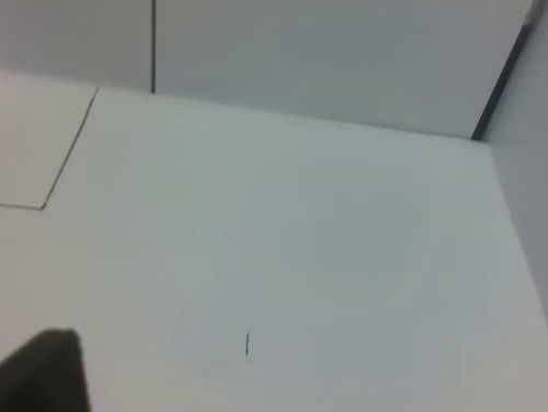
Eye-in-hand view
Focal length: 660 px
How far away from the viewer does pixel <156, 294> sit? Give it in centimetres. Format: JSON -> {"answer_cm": 59.7}
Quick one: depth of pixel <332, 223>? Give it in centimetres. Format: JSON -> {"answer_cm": 70.3}
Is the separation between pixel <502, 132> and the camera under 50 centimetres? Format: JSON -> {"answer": false}
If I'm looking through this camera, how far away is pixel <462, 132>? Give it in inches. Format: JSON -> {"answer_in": 33.4}
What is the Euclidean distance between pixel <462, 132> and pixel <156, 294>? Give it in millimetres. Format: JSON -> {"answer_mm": 464}
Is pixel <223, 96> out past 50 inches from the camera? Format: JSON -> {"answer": false}
